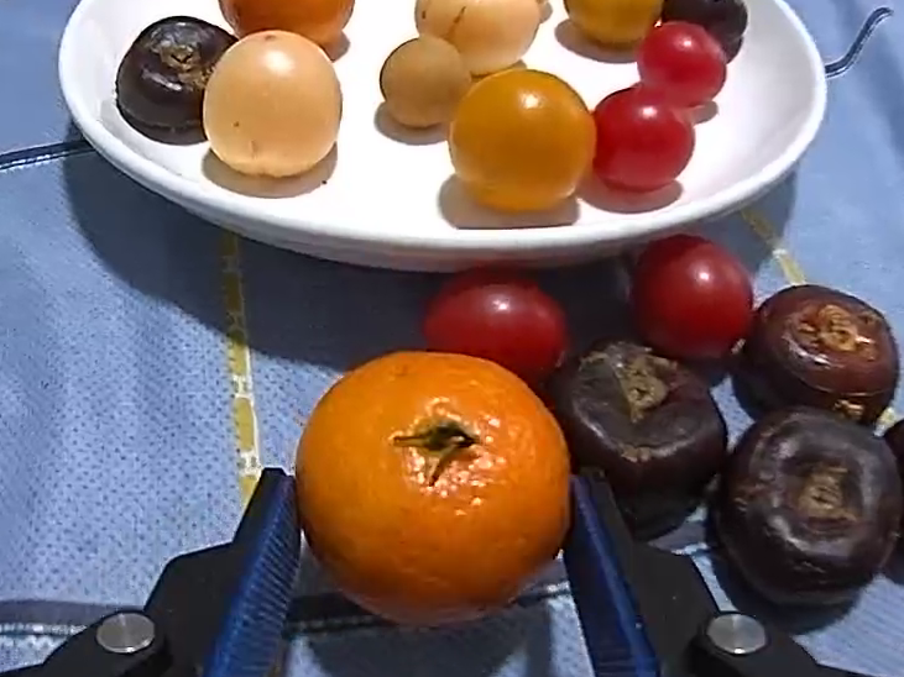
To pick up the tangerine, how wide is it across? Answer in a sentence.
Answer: The tangerine has a width of 1.6 inches.
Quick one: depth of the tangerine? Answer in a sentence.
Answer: From the look of it, the tangerine is 4.1 inches from the camera.
